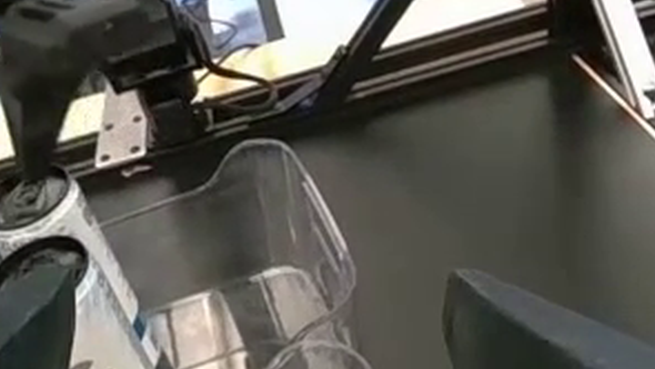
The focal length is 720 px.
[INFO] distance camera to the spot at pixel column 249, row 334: 49.3 cm
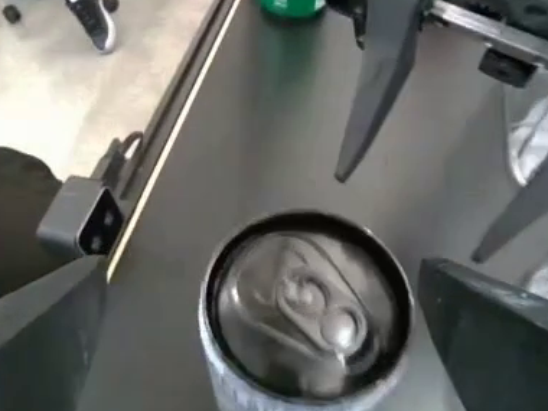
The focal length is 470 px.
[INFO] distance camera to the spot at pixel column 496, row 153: 37.5 cm
